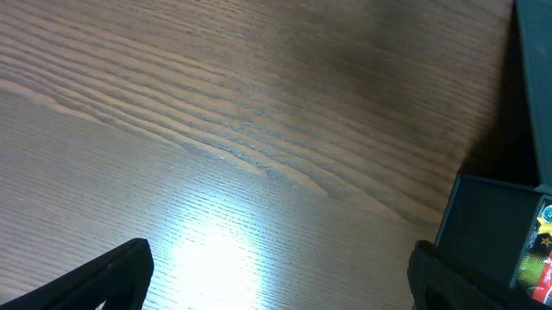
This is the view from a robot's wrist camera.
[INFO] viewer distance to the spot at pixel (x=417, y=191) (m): 0.26
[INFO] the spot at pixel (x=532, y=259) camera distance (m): 0.20
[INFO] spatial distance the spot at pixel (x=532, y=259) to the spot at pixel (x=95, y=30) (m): 0.40
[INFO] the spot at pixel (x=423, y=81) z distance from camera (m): 0.25
